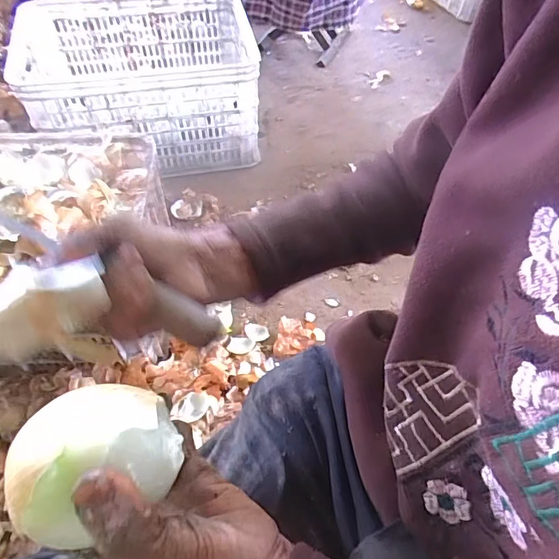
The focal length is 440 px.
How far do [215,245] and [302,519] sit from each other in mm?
211

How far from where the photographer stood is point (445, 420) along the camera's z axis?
225mm

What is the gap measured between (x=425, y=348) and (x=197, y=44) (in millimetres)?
1285

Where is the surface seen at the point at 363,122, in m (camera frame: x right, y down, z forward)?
(0.244, -0.460, 1.290)

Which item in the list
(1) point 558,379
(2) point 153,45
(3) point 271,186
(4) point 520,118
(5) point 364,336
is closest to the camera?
(1) point 558,379

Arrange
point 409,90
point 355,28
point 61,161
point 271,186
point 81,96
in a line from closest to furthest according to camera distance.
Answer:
point 61,161 → point 81,96 → point 271,186 → point 409,90 → point 355,28

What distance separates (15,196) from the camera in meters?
0.60

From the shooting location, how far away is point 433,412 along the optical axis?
0.23 m

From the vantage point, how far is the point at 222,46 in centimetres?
127.6

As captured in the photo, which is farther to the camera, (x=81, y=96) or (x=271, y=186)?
(x=271, y=186)

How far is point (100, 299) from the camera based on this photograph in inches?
9.71

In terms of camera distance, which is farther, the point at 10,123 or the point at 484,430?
the point at 10,123

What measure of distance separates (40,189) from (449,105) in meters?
0.60

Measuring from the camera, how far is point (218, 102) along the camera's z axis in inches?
40.21

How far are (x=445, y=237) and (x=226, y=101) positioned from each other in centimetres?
92.5

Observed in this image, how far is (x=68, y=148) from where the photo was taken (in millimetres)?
779

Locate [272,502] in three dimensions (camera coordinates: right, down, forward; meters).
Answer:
(-0.005, 0.166, 0.330)

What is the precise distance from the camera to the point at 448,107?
26.9 cm

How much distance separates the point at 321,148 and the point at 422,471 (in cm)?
109.1

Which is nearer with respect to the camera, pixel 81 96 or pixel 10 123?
pixel 81 96

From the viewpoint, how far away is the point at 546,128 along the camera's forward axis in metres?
0.17

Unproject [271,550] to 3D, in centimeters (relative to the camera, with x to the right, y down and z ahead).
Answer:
(-0.4, 14.1, 23.0)

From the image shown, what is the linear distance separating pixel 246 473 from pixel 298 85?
4.340 feet
